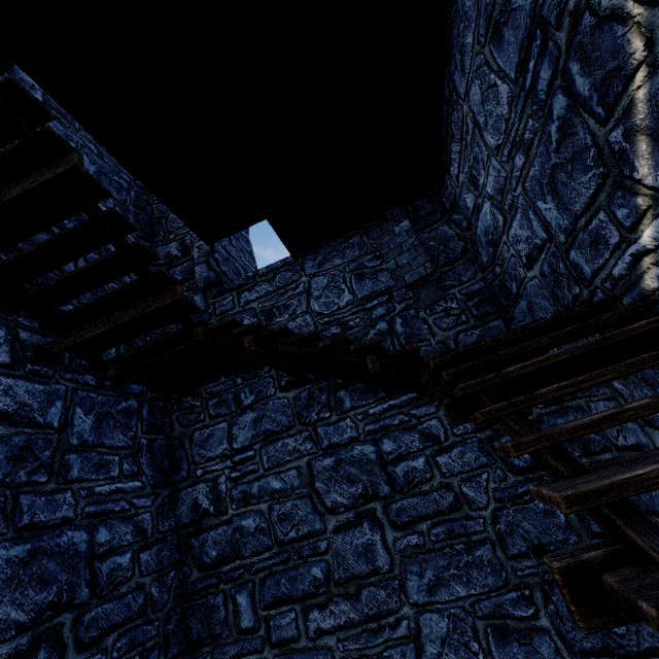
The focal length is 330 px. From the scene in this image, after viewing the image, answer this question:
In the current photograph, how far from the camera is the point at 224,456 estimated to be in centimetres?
538

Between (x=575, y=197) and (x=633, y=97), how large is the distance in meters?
0.87

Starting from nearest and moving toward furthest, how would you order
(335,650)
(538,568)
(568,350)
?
1. (568,350)
2. (538,568)
3. (335,650)

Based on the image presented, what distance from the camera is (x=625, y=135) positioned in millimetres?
2141

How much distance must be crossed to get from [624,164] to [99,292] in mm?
6717

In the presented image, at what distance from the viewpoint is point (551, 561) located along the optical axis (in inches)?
45.5

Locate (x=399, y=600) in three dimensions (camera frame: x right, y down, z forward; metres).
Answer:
(0.87, 3.40, 4.12)

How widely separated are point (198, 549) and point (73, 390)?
2940 mm

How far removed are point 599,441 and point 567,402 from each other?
52cm

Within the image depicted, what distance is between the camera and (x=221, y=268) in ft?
21.9

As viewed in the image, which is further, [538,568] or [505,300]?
[505,300]

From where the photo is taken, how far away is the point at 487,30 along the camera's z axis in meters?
3.05

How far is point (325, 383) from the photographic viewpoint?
5.34 metres

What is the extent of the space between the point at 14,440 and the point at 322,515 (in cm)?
379

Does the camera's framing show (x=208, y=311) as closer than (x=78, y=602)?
No

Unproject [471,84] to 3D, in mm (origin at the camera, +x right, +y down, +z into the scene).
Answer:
(1571, -2714, 3656)

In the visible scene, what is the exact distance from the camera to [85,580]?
3.72 metres

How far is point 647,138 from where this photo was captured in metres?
2.01

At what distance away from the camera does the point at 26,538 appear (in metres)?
3.35

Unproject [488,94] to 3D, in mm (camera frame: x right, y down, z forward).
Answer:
(1646, -2434, 3408)

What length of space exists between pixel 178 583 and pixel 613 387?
6.04 metres

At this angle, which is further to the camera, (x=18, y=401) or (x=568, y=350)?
(x=18, y=401)

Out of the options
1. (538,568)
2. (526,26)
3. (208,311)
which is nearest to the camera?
(526,26)
